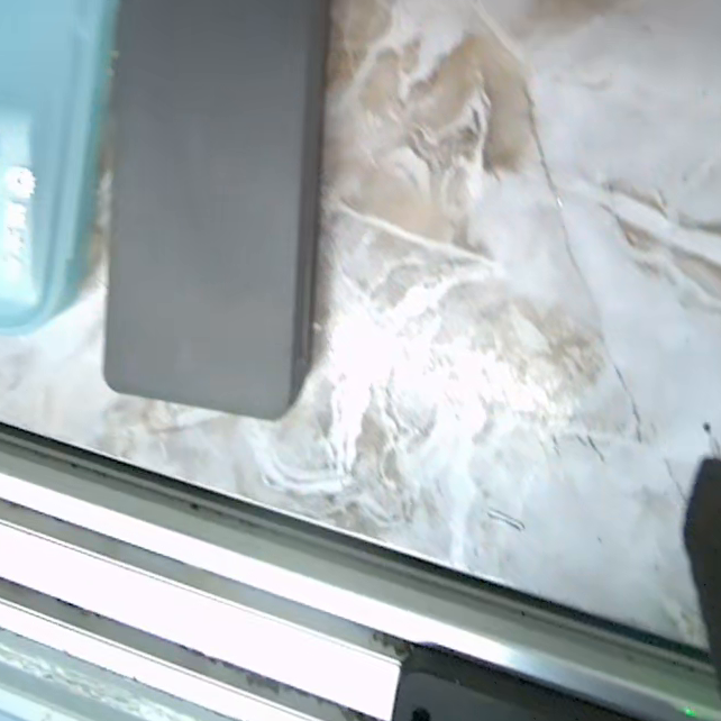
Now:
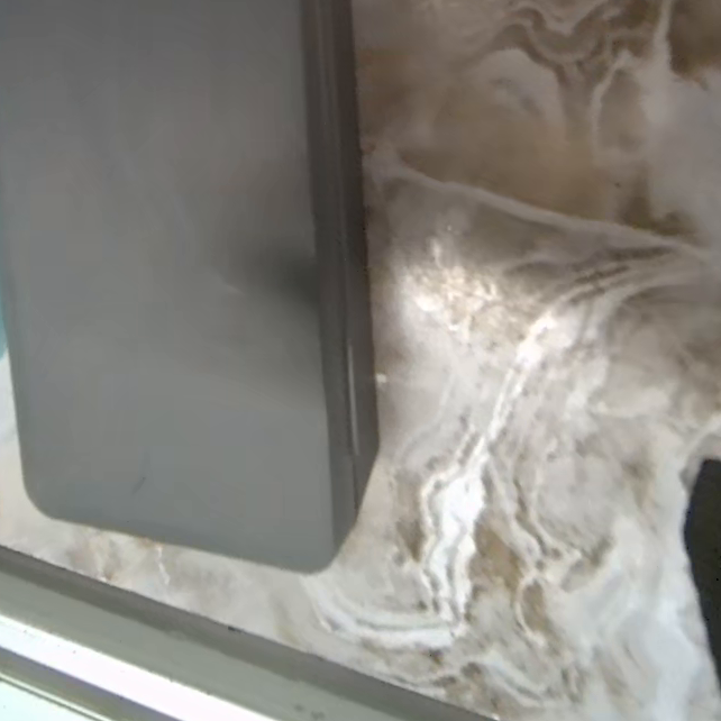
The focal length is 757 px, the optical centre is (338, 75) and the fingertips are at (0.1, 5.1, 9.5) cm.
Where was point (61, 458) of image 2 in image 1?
[127, 351]
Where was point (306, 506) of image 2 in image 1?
[274, 386]
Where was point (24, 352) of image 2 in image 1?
[115, 287]
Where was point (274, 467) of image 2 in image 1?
[258, 363]
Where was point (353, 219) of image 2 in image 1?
[314, 231]
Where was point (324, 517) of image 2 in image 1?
[283, 394]
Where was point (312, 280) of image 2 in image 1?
[293, 262]
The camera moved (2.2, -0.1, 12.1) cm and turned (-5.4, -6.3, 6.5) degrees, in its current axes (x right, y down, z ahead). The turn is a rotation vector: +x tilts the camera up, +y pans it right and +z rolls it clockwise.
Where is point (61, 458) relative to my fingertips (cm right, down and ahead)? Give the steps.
In image 1: (127, 351)
Lens distortion: small
Without the rotation = (127, 351) rotated by (5.4, 6.3, -6.5) degrees = (246, 284)
Disparity in x = 246 − 61 = 185 px
Pixels from centre = 246 − 338 = -92 px
Depth = (focal length × move right − pixels from centre × move ahead) ÷ disparity = (757 × 2.2 − (-92) × 12.1) ÷ 185 = (1665.4 − (-1113.2)) ÷ 185 = 2778.6 ÷ 185 = 15.0 cm
Right of the camera ≈ -5.5 cm
Down from the camera ≈ 7.1 cm
From the fingertips = (right, down, depth) − fingertips = (-5.5, 7.1, 15.0) − (0.1, 5.1, 9.5) = (-5.6, 2.0, 5.5) cm
Would closing now pinch that exact spot? no
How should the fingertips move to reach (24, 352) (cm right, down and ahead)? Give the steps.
In image 1: (115, 287)
Lens distortion: small
Without the rotation = (115, 287) rotated by (5.4, 6.3, -6.5) degrees = (227, 226)
Disparity in x = 227 − 24 = 203 px
Pixels from centre = 227 − 338 = -111 px
Depth = (focal length × move right − pixels from centre × move ahead) ÷ disparity = (757 × 2.2 − (-111) × 12.1) ÷ 203 = (1665.4 − (-1343.1)) ÷ 203 = 3008.5 ÷ 203 = 14.8 cm
Right of the camera ≈ -6.1 cm
Down from the camera ≈ 5.0 cm
From the fingertips = (right, down, depth) − fingertips = (-6.1, 5.0, 14.8) − (0.1, 5.1, 9.5) = (-6.2, -0.1, 5.3) cm
Would closing now pinch that exact spot? no
